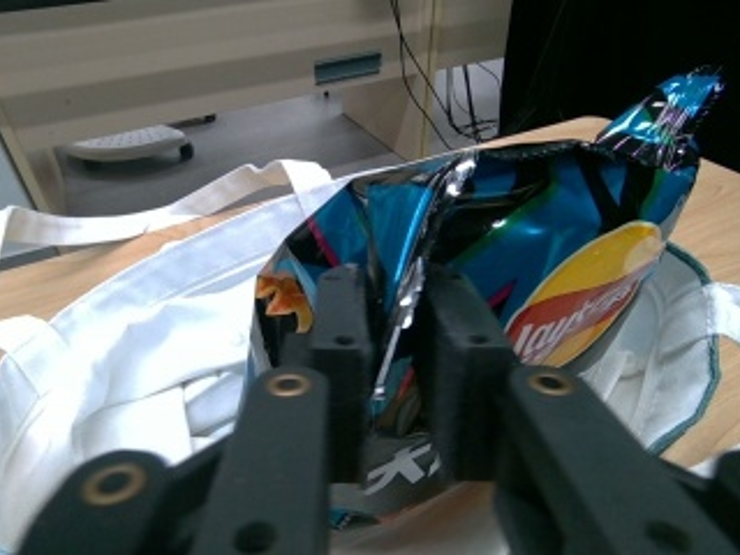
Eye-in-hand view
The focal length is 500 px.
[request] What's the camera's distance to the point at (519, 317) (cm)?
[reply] 13.6
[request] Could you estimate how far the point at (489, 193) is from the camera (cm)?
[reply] 11.7
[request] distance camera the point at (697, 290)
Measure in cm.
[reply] 19.9
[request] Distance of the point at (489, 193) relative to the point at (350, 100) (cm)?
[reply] 195.2
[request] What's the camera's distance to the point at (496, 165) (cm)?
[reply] 11.5
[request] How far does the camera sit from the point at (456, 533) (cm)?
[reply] 21.0
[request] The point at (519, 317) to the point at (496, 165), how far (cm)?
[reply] 4.3
